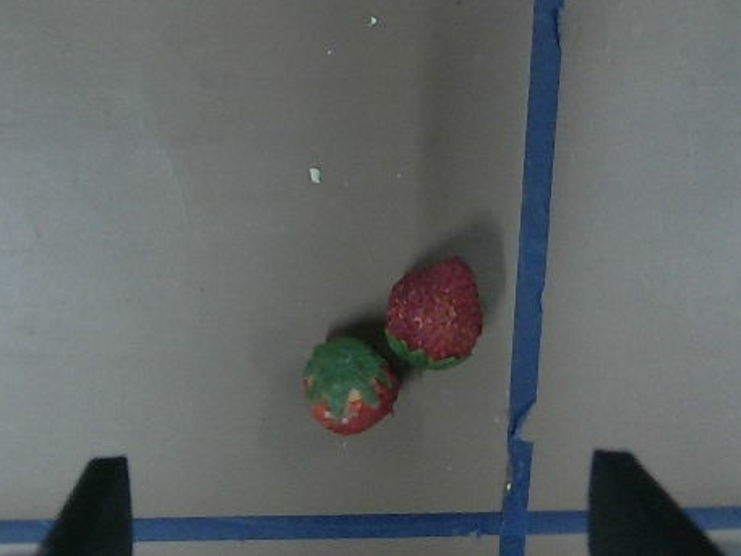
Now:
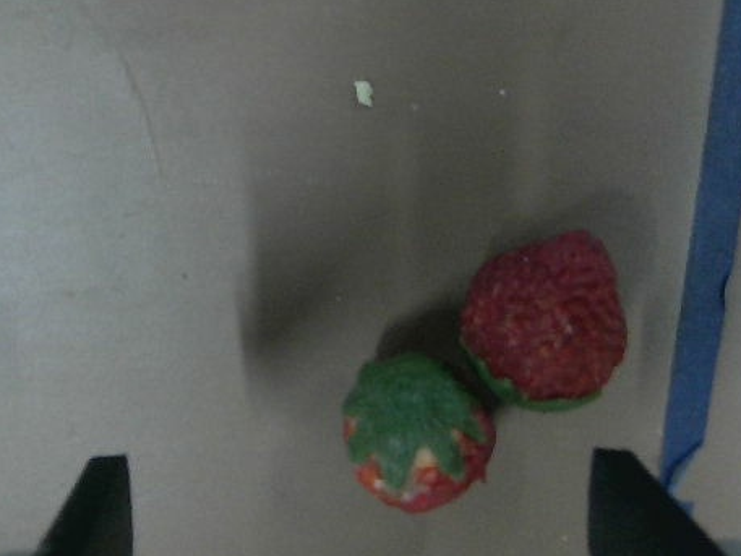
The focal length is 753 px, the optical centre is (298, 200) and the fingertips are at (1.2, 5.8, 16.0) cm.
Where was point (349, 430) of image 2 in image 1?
[307, 384]
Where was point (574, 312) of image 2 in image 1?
[457, 303]
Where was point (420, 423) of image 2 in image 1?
[351, 375]
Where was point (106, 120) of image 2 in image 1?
[156, 191]
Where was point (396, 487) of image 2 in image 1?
[338, 414]
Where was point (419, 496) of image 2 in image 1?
[352, 419]
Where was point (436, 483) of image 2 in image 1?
[362, 410]
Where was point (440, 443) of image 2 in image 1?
[363, 386]
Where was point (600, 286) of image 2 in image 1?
[469, 287]
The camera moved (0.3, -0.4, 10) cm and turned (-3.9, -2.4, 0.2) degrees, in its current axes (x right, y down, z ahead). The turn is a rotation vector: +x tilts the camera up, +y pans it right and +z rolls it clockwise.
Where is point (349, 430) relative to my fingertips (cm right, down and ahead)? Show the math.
Same point in image 1: (307, 384)
Lens distortion: small
Without the rotation = (307, 384) rotated by (3.9, 2.4, -0.2) degrees = (339, 331)
Parallax in y = 331 - 430 = -99 px
Pixels from centre = 331 - 200 = 131 px
Depth = (focal length * move down - pixels from centre * move ahead) / parallax = (753 * (-0.4) - 131 * 10) / (-99) = (-301.2 - 1310) / (-99) = -1611.2 / (-99) = 16.3 cm
Right of the camera = (x - centre x) * depth / focal length = (349 - 298) * 16.3 / 753 = 1.1 cm
Down from the camera = (y - centre y) * depth / focal length = (430 - 200) * 16.3 / 753 = 5.0 cm
Offset = (right, down, depth) - fingertips = (1.1, 5.0, 16.3) - (1.2, 5.8, 16.0) = (-0.1, -0.8, 0.3) cm
Between the fingers? yes
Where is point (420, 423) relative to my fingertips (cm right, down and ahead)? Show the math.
Same point in image 1: (351, 375)
Lens distortion: small
Without the rotation = (351, 375) rotated by (3.9, 2.4, -0.2) degrees = (382, 322)
Parallax in y = 322 - 423 = -101 px
Pixels from centre = 322 - 200 = 122 px
Depth = (focal length * move down - pixels from centre * move ahead) / parallax = (753 * (-0.4) - 122 * 10) / (-101) = (-301.2 - 1220) / (-101) = -1521.2 / (-101) = 15.1 cm
Right of the camera = (x - centre x) * depth / focal length = (420 - 298) * 15.1 / 753 = 2.4 cm
Down from the camera = (y - centre y) * depth / focal length = (423 - 200) * 15.1 / 753 = 4.5 cm
Offset = (right, down, depth) - fingertips = (2.4, 4.5, 15.1) - (1.2, 5.8, 16.0) = (1.2, -1.3, -0.9) cm
Between the fingers? maybe
